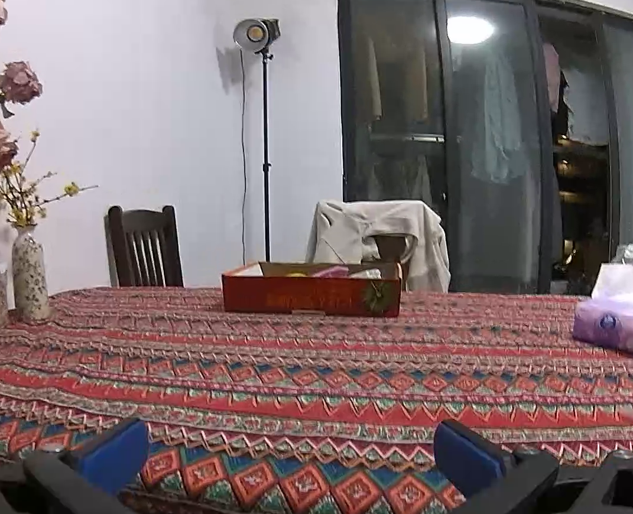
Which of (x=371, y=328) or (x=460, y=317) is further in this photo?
(x=460, y=317)

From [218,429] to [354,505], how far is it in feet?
0.482

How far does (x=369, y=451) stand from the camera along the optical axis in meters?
0.315

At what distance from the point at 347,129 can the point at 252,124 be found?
0.511 meters

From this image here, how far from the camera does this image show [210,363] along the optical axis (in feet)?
1.703

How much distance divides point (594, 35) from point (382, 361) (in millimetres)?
2840

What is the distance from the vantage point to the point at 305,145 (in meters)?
2.259

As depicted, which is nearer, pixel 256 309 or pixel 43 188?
pixel 256 309

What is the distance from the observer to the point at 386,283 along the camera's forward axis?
756 millimetres

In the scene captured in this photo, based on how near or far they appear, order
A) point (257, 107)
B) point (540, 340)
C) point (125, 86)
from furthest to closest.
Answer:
point (257, 107) → point (125, 86) → point (540, 340)

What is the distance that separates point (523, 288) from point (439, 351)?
80.33 inches

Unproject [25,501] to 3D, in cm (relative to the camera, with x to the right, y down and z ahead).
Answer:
(-6.0, 4.8, 6.5)

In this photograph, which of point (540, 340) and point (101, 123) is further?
point (101, 123)

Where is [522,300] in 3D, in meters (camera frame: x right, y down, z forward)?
(0.457, 0.084, 0.898)

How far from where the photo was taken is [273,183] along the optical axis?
226.0 centimetres

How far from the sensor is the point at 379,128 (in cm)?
239.0

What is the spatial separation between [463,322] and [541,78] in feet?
7.074

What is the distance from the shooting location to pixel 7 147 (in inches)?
19.89

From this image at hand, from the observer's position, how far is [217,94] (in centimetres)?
199.9

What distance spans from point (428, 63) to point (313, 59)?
0.661 meters

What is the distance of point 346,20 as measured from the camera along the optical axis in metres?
2.298

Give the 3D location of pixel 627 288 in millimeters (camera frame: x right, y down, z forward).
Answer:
(508, 31, 585)

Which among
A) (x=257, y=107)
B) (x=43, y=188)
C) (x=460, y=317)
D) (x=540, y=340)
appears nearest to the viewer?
(x=540, y=340)
